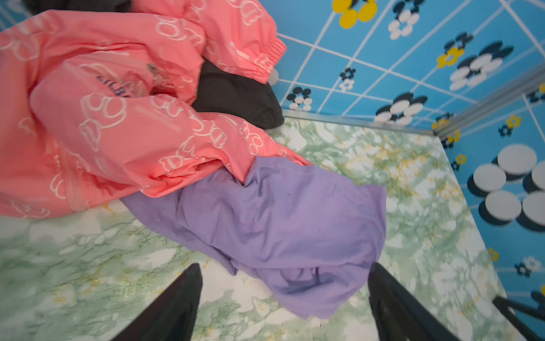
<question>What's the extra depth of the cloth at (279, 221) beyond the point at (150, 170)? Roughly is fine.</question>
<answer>4 inches</answer>
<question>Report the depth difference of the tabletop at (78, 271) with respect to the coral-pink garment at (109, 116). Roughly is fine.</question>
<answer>3 inches</answer>
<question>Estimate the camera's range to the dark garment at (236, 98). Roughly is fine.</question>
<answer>16 inches</answer>
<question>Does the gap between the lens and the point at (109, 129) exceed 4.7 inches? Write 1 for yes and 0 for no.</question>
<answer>1</answer>
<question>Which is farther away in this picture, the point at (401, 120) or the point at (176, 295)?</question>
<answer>The point at (401, 120)</answer>
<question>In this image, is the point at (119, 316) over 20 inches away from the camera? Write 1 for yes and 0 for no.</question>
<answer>0</answer>
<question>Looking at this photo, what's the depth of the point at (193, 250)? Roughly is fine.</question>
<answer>14 inches</answer>
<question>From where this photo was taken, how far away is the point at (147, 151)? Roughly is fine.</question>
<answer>10 inches</answer>
